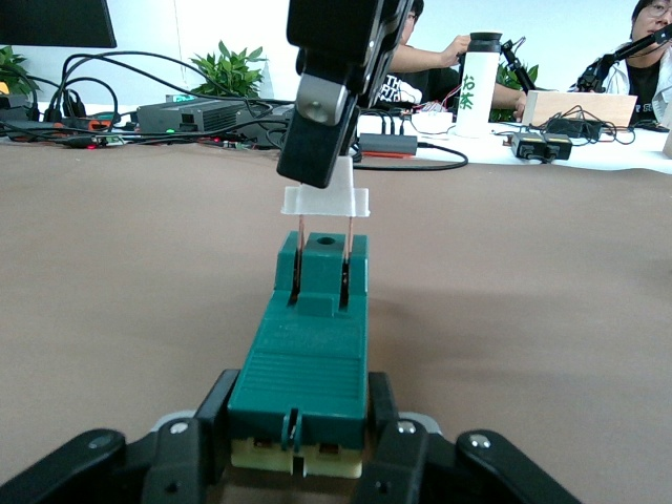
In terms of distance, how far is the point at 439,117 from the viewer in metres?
1.01

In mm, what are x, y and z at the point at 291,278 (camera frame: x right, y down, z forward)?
(-21, 10, 184)

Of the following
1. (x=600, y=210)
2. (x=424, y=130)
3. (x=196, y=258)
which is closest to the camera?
(x=196, y=258)

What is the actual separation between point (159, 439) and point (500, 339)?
0.17 meters

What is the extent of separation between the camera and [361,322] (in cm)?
16.7

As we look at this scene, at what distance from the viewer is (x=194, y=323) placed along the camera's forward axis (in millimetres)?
216

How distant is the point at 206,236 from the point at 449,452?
26.2 centimetres

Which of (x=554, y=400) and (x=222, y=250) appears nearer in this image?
(x=554, y=400)

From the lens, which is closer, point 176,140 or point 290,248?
point 290,248

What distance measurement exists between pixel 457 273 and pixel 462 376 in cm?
10.7

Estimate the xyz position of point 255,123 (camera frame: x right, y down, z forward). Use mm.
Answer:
(-134, -215, 652)

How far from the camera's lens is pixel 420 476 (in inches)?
3.57

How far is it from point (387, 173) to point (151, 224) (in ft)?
1.00

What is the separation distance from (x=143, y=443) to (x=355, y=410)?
6.2cm

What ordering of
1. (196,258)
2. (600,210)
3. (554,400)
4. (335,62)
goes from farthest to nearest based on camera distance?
(600,210), (196,258), (554,400), (335,62)

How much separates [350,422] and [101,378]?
0.12 metres

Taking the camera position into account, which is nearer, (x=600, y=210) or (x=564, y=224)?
(x=564, y=224)

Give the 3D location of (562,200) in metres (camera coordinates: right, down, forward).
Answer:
(0.248, -0.063, 0.449)

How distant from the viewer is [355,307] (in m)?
0.18

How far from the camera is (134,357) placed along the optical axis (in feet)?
0.62

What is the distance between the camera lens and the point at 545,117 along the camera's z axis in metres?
1.11

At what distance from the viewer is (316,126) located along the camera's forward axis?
0.483 ft

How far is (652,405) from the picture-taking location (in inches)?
6.80
